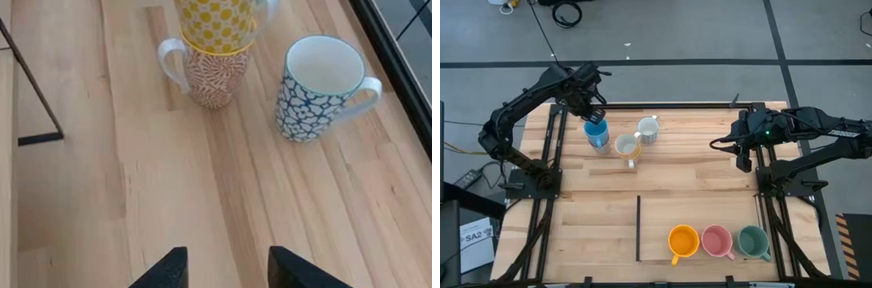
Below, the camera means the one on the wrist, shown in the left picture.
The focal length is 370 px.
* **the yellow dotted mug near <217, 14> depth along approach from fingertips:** 11.8 inches
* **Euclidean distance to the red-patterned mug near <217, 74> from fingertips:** 14.0 inches
